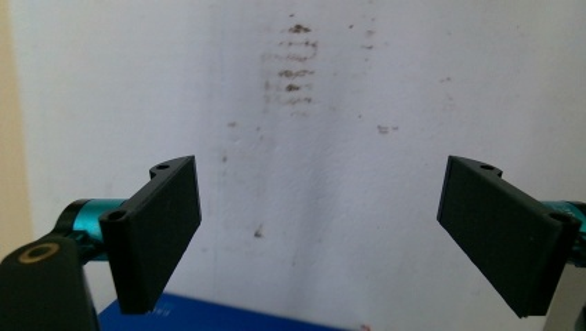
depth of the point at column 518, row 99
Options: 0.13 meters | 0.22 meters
0.22 meters
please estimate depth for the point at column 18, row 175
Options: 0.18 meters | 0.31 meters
0.31 meters
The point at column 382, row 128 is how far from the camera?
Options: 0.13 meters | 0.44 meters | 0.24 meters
0.24 meters
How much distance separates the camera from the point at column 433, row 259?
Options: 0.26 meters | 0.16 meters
0.26 meters
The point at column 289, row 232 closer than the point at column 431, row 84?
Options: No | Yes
No
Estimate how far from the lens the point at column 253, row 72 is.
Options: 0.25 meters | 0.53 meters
0.25 meters
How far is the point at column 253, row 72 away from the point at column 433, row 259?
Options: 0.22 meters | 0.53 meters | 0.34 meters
0.22 meters
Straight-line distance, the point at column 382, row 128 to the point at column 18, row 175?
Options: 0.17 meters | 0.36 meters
0.36 meters
